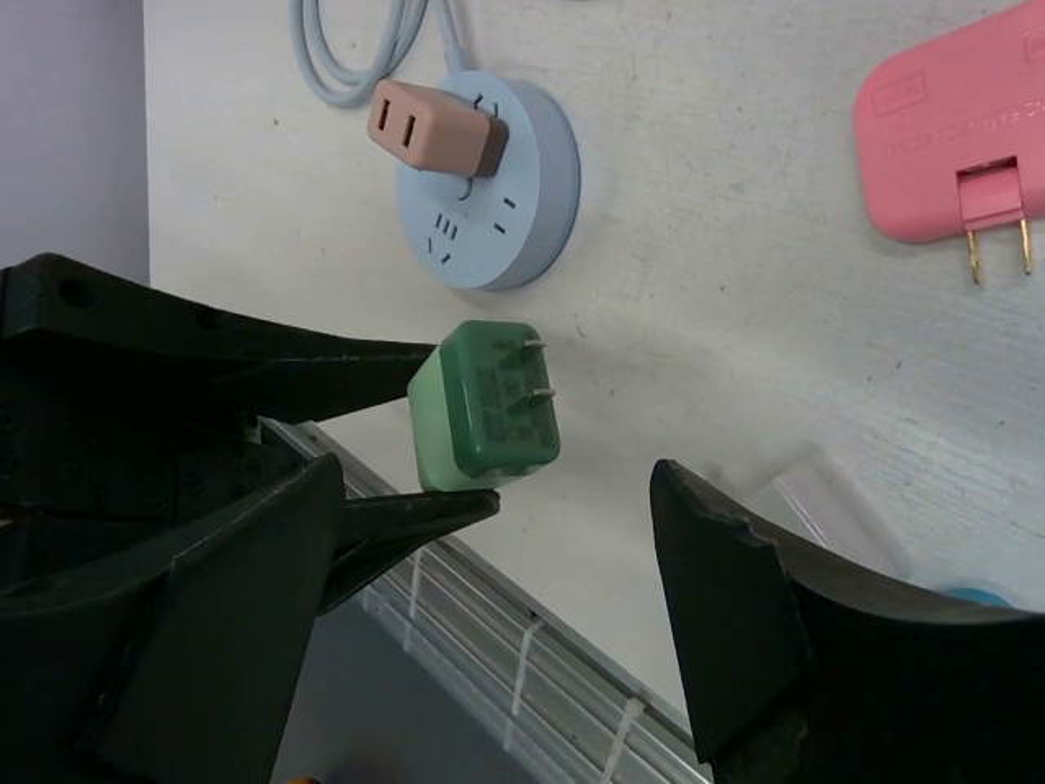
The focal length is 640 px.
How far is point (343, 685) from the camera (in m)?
0.539
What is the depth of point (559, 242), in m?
0.303
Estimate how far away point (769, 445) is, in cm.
25.7
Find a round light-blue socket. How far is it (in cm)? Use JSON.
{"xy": [506, 164], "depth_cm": 28.6}
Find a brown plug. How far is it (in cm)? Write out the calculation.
Pixel: (433, 128)
Opposite edges: (369, 114), (502, 148)
Size in pixels = √((502 − 369)² + (148 − 114)²) = 137 px
True size ≈ 5.8 cm
Distance from the camera = focal length × true size ÷ size in pixels = 640 × 5.8 ÷ 137 = 27.1 cm
